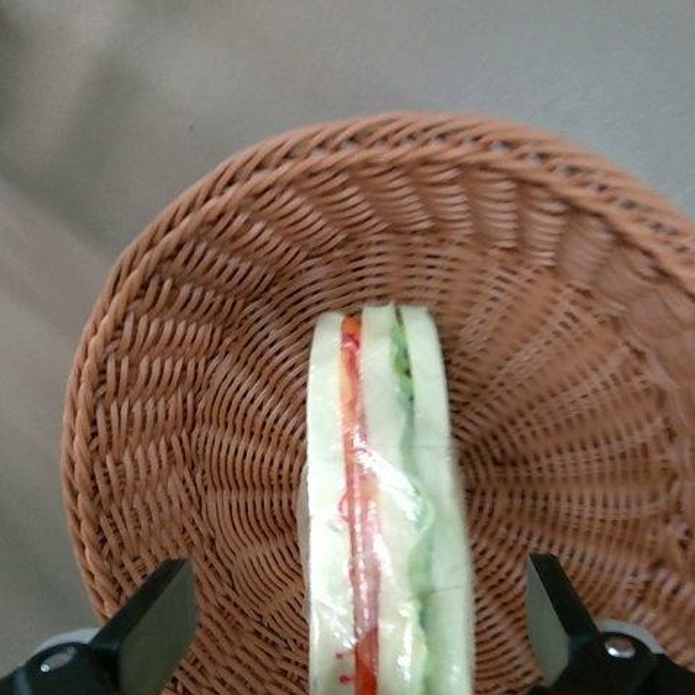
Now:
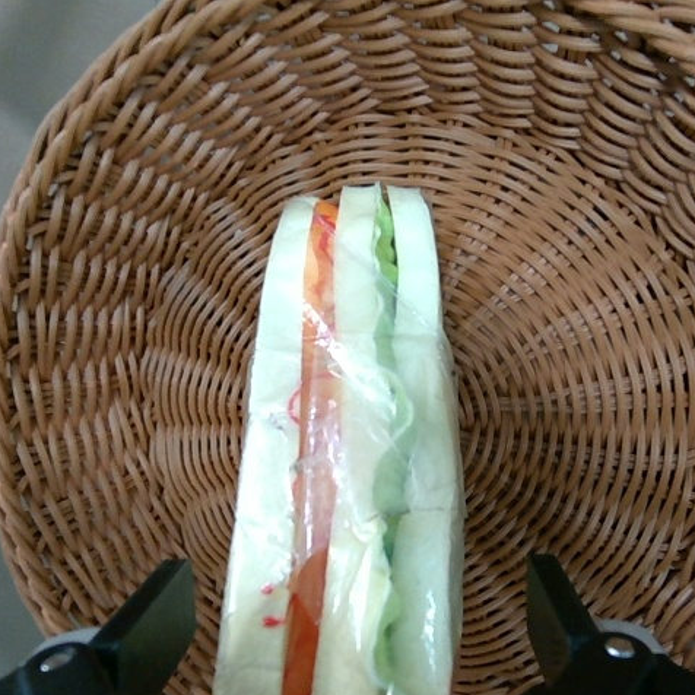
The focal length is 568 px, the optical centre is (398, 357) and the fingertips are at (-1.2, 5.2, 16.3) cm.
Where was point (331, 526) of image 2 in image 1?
[379, 604]
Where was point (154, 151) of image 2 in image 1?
[204, 275]
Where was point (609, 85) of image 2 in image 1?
[575, 232]
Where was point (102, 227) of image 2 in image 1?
[162, 335]
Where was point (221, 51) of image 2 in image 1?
[262, 204]
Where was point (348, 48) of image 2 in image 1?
[364, 195]
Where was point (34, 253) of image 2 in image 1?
[109, 364]
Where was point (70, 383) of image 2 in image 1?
[138, 461]
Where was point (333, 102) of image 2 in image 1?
[350, 228]
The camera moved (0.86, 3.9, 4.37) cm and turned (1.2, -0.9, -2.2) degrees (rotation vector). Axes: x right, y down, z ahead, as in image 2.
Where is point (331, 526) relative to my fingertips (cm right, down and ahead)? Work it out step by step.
In image 1: (379, 604)
Lens distortion: small
With the camera's turn undone = (379, 604) rotated by (-1.2, 0.9, 2.2) degrees = (378, 617)
Shift in y = 617 - 526 = 91 px
Pixels from centre = 617 - 357 = 260 px
Depth = (focal length * move down - pixels from centre * move ahead) / shift = (568 * 3.9 - 260 * 4.37) / 91 = (2215.2 - 1136.2) / 91 = 1079 / 91 = 11.9 cm
Right of the camera = (x - centre x) * depth / focal length = (331 - 398) * 11.9 / 568 = -1.4 cm
Down from the camera = (y - centre y) * depth / focal length = (526 - 357) * 11.9 / 568 = 3.5 cm
From the fingertips = (right, down, depth) - fingertips = (-1.4, 3.5, 11.9) - (-1.2, 5.2, 16.3) = (-0.2, -1.7, -4.4) cm
Between the fingers? no
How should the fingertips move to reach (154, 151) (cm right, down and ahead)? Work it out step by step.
In image 1: (204, 275)
Lens distortion: small
With the camera's turn undone = (204, 275) rotated by (-1.2, 0.9, 2.2) degrees = (217, 280)
Shift in y = 280 - 151 = 129 px
Pixels from centre = 280 - 357 = -77 px
Depth = (focal length * move down - pixels from centre * move ahead) / shift = (568 * 3.9 - (-77) * 4.37) / 129 = (2215.2 - (-336.49)) / 129 = 2551.69 / 129 = 19.8 cm
Right of the camera ≈ -8.6 cm
Down from the camera ≈ -7.3 cm
From the fingertips = (right, down, depth) - fingertips = (-8.6, -7.3, 19.8) - (-1.2, 5.2, 16.3) = (-7.4, -12.5, 3.5) cm
Between the fingers? no
